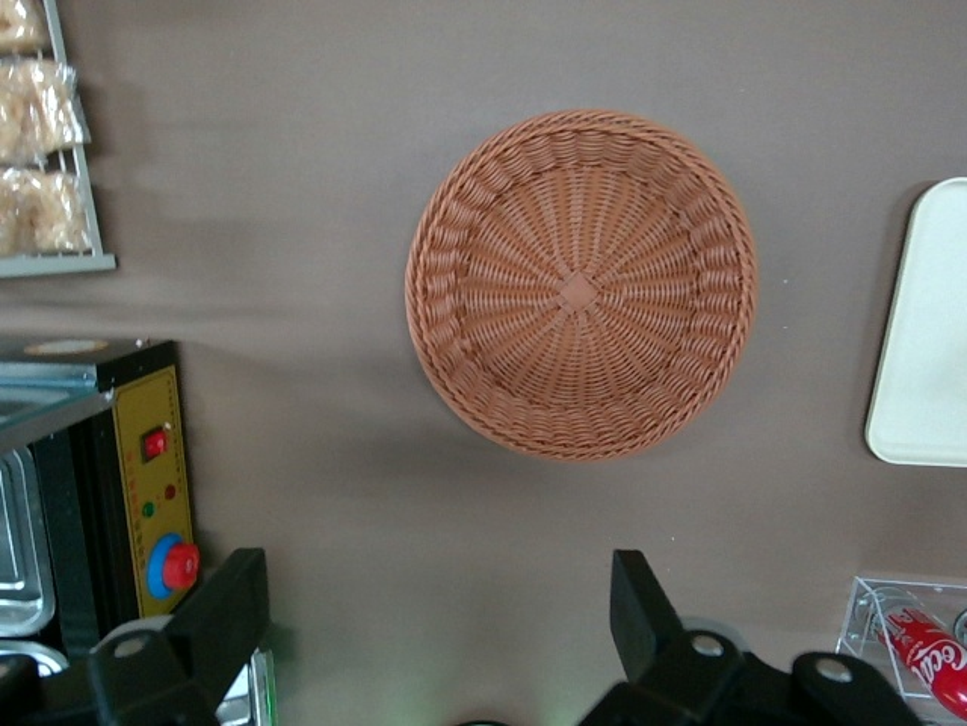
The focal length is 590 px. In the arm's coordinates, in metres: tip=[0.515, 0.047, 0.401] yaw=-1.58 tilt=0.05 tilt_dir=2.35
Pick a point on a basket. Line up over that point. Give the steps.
Basket: at (582, 280)
Where the gripper would land: (487, 342)
Gap right in the picture ~ 0.087 m
Gap up in the picture ~ 0.057 m
Picture right, in the arm's axes = (cos(yaw), sin(yaw)) = (cos(-1.58), sin(-1.58)) = (-0.009, -1.000)
Picture up, in the arm's axes = (-sin(yaw), cos(yaw)) = (1.000, -0.009)
Move = gap right * picture right + gap up * picture up = 0.087 * (-0.009, -1.000) + 0.057 * (1.000, -0.009) = (0.056, -0.088) m
Goal = tip + move = (0.515, 0.047) + (0.056, -0.088) = (0.571, -0.041) m
Length of the move = sqrt(0.056**2 + (-0.088)**2) = 0.104 m
Lined up to begin with (within 0.02 m)? 0.104 >= 0.02, so no
